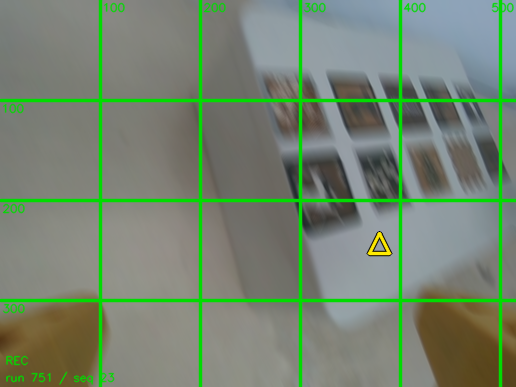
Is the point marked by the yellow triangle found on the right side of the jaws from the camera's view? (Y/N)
Y.
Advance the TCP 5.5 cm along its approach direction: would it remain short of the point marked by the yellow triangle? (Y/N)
Y.
